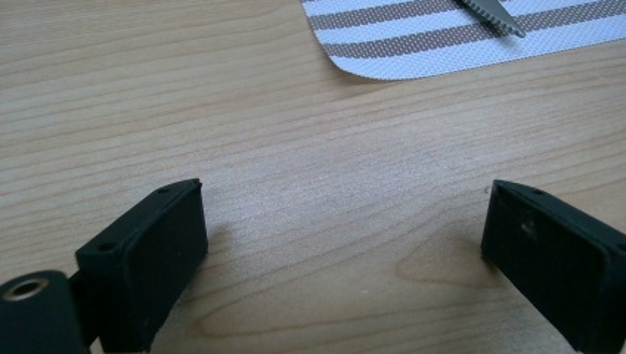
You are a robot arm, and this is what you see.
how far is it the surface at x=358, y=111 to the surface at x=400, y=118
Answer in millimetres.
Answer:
16
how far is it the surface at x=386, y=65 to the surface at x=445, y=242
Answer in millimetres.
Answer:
75
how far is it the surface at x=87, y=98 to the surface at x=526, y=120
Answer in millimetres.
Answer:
171
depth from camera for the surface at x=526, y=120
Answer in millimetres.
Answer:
122
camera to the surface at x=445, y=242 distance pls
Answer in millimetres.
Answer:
100
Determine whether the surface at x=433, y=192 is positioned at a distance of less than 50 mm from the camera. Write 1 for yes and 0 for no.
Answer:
0
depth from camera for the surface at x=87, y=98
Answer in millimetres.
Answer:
126
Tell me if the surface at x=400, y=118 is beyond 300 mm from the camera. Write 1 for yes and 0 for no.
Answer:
0
